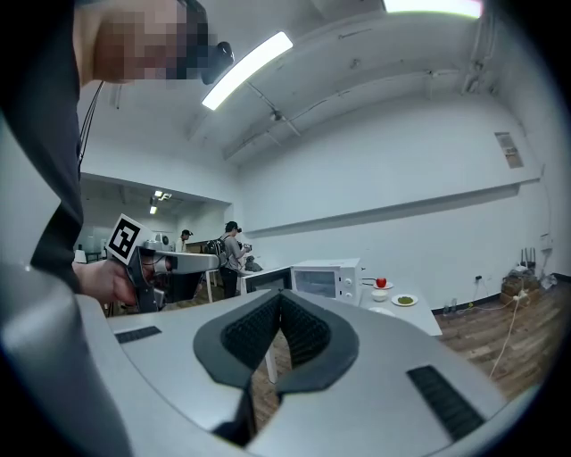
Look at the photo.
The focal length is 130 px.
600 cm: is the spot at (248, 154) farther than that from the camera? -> No.
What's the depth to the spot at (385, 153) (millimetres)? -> Approximately 1394 mm.
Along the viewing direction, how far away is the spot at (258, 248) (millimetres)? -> Approximately 2762 mm.
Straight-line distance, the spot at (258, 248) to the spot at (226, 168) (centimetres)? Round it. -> Approximately 198 cm.
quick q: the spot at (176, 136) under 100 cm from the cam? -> No.
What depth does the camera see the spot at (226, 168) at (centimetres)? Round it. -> Approximately 285 cm.
